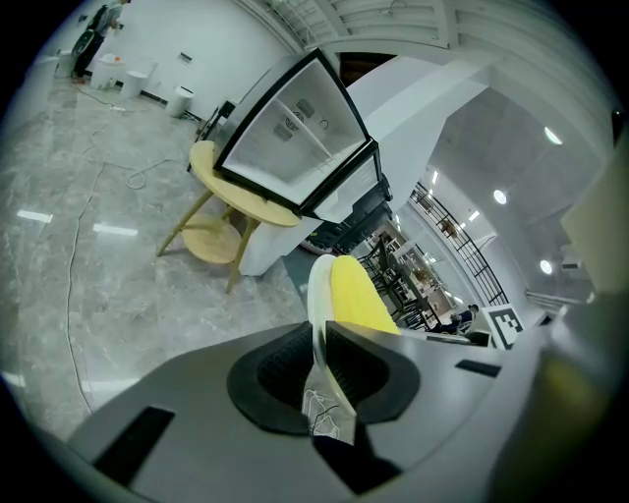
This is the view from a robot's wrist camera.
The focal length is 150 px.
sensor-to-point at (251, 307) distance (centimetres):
99.3
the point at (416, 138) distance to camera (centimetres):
77.0
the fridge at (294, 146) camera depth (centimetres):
62.3
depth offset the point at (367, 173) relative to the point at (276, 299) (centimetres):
-41.7
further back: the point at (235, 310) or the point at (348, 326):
point at (235, 310)
